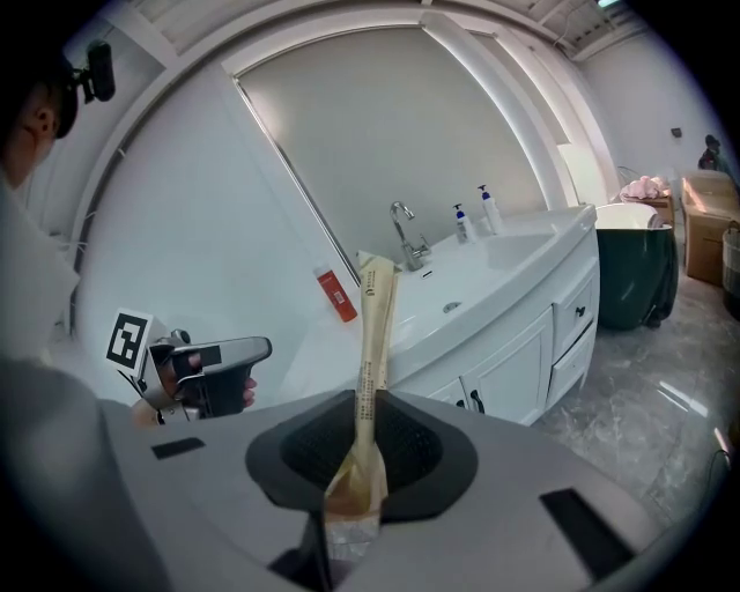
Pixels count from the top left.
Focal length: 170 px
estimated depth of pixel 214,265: 25.0 in.
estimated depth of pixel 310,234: 26.3 in.
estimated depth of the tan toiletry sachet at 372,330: 4.6 in.
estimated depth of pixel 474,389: 13.7 in.
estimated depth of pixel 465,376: 13.1 in.
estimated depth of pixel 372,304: 4.8 in.
